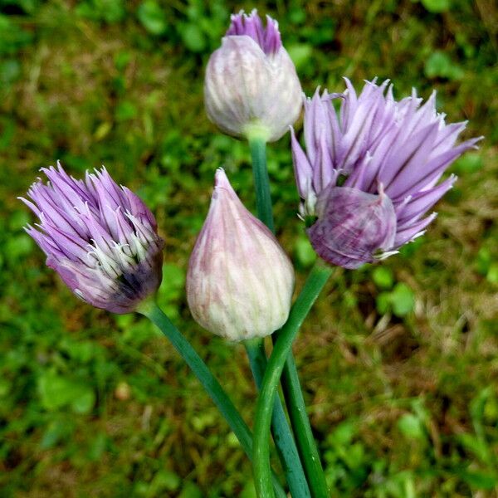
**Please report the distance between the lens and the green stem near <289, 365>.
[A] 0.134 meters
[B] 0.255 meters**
A

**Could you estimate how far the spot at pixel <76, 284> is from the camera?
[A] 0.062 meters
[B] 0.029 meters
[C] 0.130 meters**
C

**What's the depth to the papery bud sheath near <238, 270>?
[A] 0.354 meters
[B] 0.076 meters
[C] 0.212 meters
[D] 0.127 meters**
D

